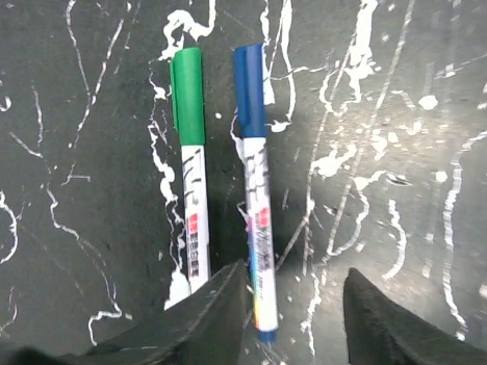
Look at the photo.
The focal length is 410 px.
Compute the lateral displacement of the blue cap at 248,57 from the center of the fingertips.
left 21 millimeters

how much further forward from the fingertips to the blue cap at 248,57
88 millimeters

